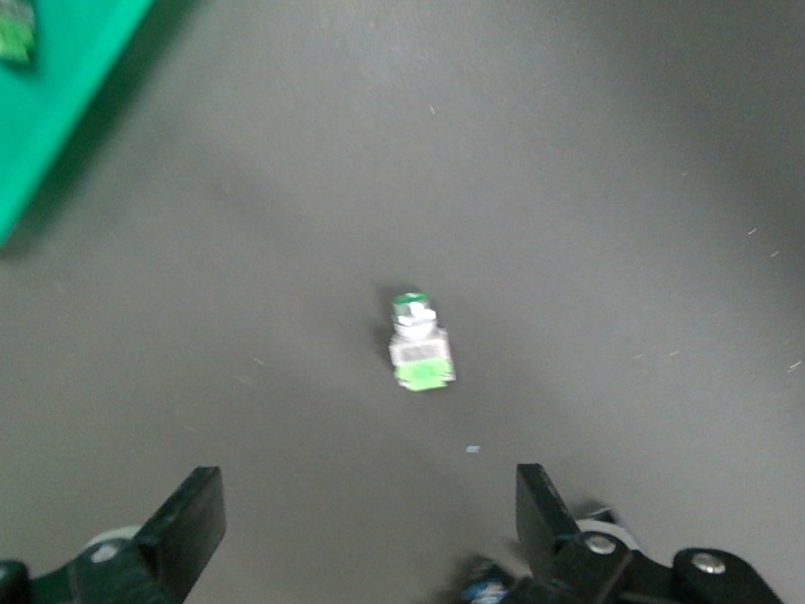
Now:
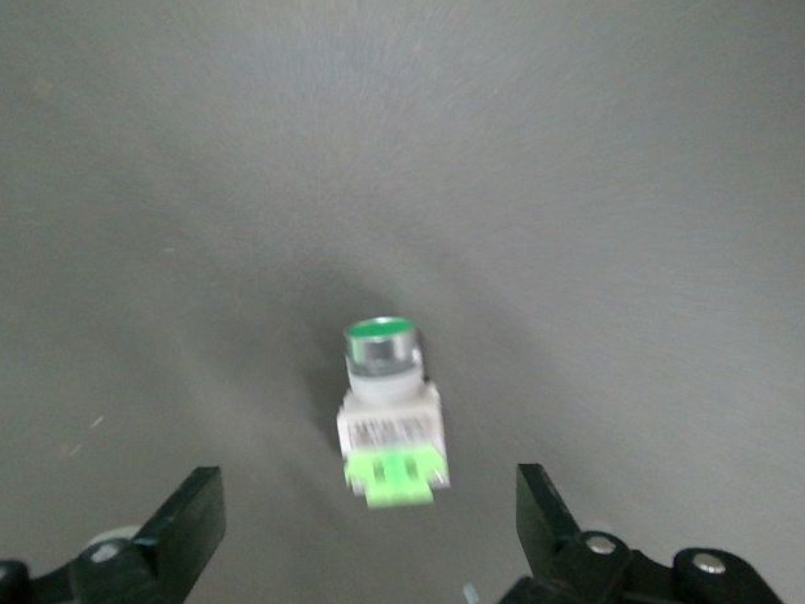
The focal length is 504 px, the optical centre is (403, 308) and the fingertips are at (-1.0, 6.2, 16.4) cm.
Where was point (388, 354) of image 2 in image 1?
[416, 313]
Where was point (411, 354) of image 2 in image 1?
[430, 313]
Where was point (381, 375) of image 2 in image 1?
[413, 325]
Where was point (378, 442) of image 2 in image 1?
[413, 359]
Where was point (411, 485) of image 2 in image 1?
[432, 380]
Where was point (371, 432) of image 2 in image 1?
[408, 353]
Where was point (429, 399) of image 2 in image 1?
[440, 335]
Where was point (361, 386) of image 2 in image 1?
[401, 330]
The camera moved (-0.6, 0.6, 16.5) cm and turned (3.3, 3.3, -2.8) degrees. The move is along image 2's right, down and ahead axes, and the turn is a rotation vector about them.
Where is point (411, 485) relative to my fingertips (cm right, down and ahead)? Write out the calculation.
Same point in image 1: (432, 380)
Lens distortion: small
Corrected for the turn = (432, 380) rotated by (-3.3, -3.3, 2.8) degrees = (399, 410)
Parallax in y = 410 - 485 = -75 px
Pixels from centre = 410 - 308 = 102 px
Depth = (focal length * move down - pixels from centre * move ahead) / parallax = (504 * 0.6 - 102 * 16.5) / (-75) = (302.4 - 1683) / (-75) = -1380.6 / (-75) = 18.4 cm
Right of the camera = (x - centre x) * depth / focal length = (411 - 403) * 18.4 / 504 = 0.3 cm
Down from the camera = (y - centre y) * depth / focal length = (485 - 308) * 18.4 / 504 = 6.5 cm
From the fingertips = (right, down, depth) - fingertips = (0.3, 6.5, 18.4) - (-1.0, 6.2, 16.4) = (1.3, 0.3, 2.0) cm
Between the fingers? no
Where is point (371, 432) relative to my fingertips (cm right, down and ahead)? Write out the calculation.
Same point in image 1: (408, 353)
Lens distortion: small
Corrected for the turn = (408, 353) rotated by (-3.3, -3.3, 2.8) degrees = (376, 382)
Parallax in y = 382 - 432 = -50 px
Pixels from centre = 382 - 308 = 74 px
Depth = (focal length * move down - pixels from centre * move ahead) / parallax = (504 * 0.6 - 74 * 16.5) / (-50) = (302.4 - 1221) / (-50) = -918.6 / (-50) = 18.4 cm
Right of the camera = (x - centre x) * depth / focal length = (371 - 403) * 18.4 / 504 = -1.2 cm
Down from the camera = (y - centre y) * depth / focal length = (432 - 308) * 18.4 / 504 = 4.5 cm
From the fingertips = (right, down, depth) - fingertips = (-1.2, 4.5, 18.4) - (-1.0, 6.2, 16.4) = (-0.2, -1.7, 2.0) cm
Between the fingers? no
